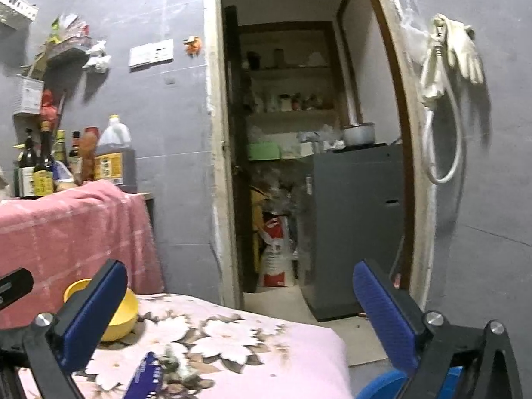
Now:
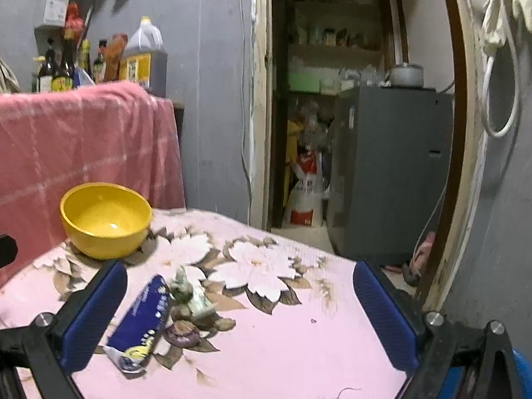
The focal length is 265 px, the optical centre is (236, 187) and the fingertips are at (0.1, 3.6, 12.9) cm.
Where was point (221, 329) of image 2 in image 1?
[204, 387]
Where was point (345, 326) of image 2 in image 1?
[299, 376]
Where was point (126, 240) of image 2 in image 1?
[121, 326]
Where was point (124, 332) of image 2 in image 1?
[132, 394]
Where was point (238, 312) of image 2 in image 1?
[215, 374]
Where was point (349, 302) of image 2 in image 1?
[302, 358]
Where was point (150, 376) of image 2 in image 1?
out of view
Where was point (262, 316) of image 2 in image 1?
[234, 375]
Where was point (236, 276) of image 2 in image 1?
[211, 347]
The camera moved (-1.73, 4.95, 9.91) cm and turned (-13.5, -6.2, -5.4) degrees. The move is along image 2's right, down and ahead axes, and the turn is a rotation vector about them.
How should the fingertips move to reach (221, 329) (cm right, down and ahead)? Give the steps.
In image 1: (204, 387)
Lens distortion: too large to triangulate
Estimated depth ≈ 24.8 cm
Right of the camera ≈ -1.6 cm
Down from the camera ≈ 14.8 cm
From the fingertips = (right, down, depth) − fingertips = (-1.6, 14.8, 24.8) − (0.1, 3.6, 12.9) = (-1.7, 11.2, 11.9) cm
Between the fingers? no
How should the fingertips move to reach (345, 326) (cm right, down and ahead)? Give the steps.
In image 1: (299, 376)
Lens distortion: too large to triangulate
Estimated depth ≈ 23.8 cm
Right of the camera ≈ 11.7 cm
Down from the camera ≈ 14.8 cm
From the fingertips = (right, down, depth) − fingertips = (11.7, 14.8, 23.8) − (0.1, 3.6, 12.9) = (11.6, 11.2, 10.9) cm
Between the fingers? no
